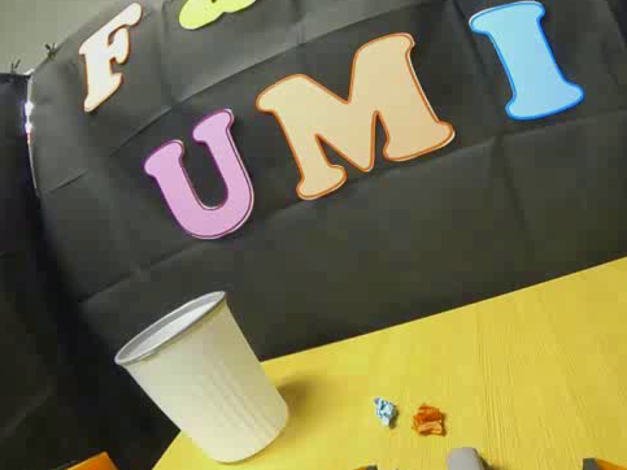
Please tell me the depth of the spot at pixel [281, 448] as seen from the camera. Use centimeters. 65.7
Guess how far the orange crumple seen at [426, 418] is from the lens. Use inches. 21.0
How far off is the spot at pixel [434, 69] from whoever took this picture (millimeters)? 871
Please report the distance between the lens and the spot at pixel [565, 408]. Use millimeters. 428
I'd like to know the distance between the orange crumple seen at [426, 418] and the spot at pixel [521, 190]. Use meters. 0.623
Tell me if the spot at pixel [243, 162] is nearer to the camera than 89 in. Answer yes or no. Yes
